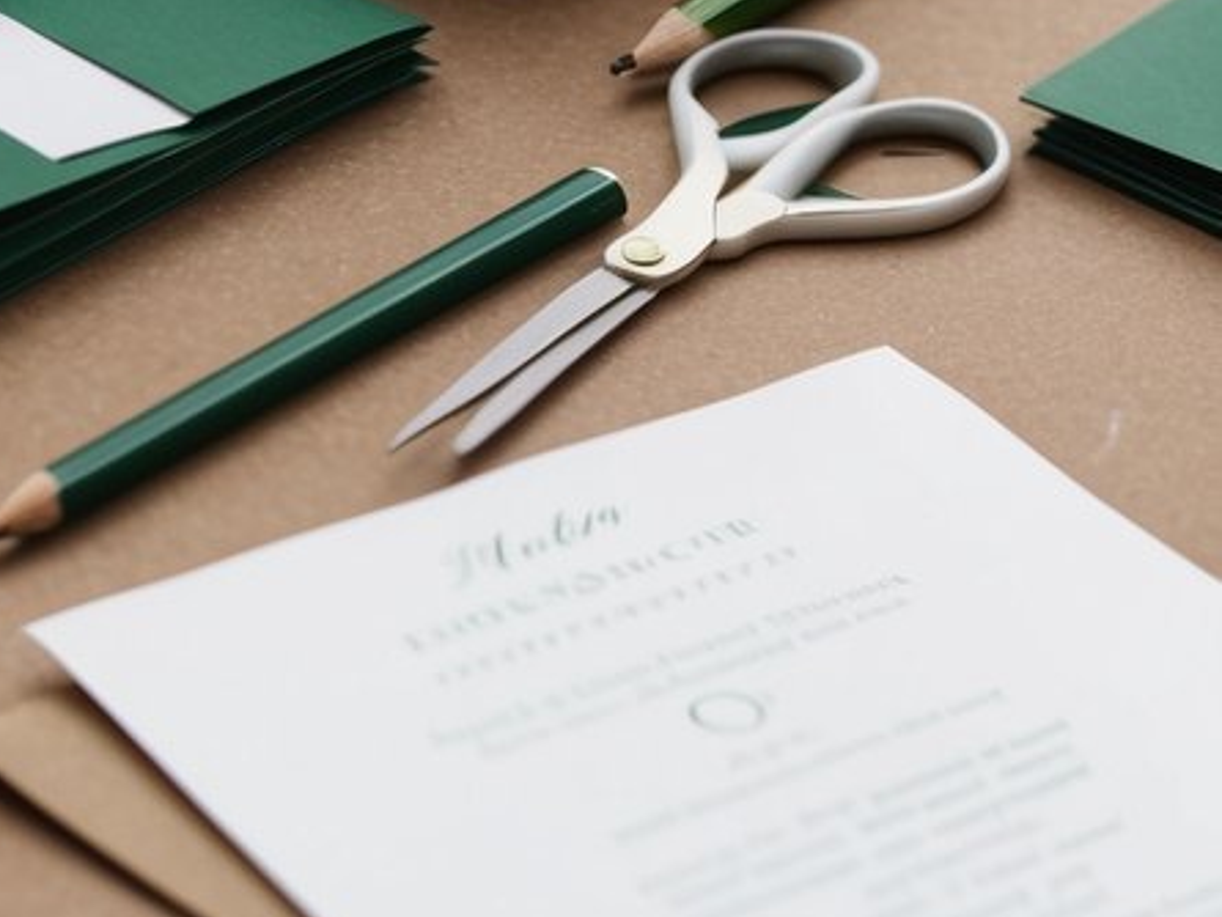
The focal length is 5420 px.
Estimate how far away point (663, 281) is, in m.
0.715
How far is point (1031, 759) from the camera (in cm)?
64.4
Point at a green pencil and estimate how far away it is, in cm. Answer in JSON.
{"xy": [306, 358], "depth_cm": 69.3}
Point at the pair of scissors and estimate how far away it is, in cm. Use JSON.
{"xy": [731, 204], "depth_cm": 72.7}
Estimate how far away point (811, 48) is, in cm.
76.1
